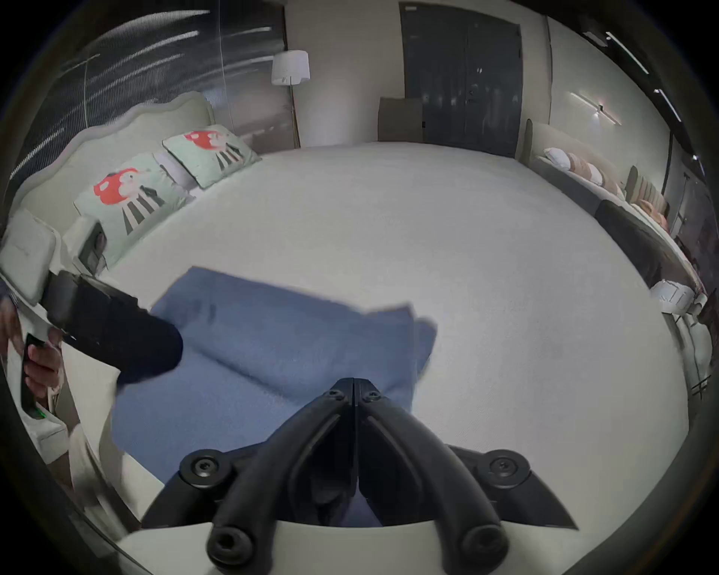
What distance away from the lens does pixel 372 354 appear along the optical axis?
0.17m

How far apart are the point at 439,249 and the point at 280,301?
0.20 meters

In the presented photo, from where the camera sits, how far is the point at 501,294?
7.98 inches

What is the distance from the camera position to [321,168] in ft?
2.00

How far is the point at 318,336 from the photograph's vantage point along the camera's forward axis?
184mm

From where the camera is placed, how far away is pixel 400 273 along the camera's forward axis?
235 millimetres

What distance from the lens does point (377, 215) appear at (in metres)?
0.34

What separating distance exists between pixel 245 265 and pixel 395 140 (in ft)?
5.82

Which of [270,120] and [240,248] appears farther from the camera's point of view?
[270,120]

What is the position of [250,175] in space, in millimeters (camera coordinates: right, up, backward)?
(-440, 460, -710)

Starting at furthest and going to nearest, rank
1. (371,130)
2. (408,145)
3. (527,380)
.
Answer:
(371,130) → (408,145) → (527,380)

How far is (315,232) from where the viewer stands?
30.9 centimetres

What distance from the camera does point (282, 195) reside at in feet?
1.48

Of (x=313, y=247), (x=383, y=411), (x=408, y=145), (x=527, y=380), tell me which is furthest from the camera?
(x=408, y=145)

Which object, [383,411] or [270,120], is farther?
[270,120]

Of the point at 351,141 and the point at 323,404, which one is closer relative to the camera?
the point at 323,404

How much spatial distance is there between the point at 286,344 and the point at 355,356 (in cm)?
6.4

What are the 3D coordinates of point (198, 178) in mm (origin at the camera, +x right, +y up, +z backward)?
(-713, 490, -683)

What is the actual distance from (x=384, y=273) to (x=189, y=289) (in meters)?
0.27

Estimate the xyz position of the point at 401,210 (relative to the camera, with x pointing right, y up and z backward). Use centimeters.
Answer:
(7.1, 13.2, -34.2)

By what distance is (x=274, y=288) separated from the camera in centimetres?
23.1

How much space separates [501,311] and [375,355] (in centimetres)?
13.9

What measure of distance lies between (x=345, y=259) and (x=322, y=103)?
275.6 centimetres
